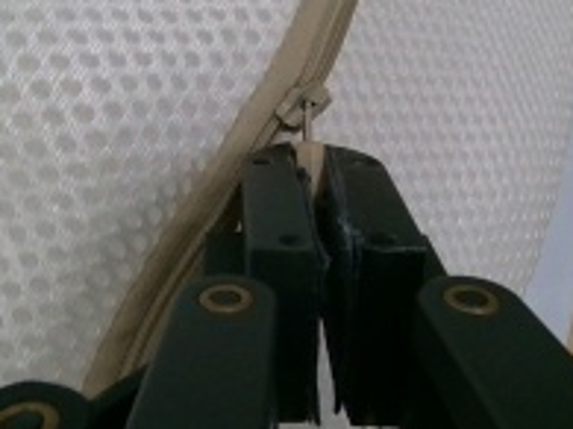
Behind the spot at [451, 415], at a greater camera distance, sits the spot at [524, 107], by 11.3 cm.
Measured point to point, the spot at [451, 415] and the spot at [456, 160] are 10.6 cm apart.
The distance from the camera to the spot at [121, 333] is 10.3 cm.
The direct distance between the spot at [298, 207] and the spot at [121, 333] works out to 3.7 cm.
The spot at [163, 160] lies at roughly 10.9 cm from the camera.
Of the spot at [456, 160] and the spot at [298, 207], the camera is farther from the spot at [456, 160].
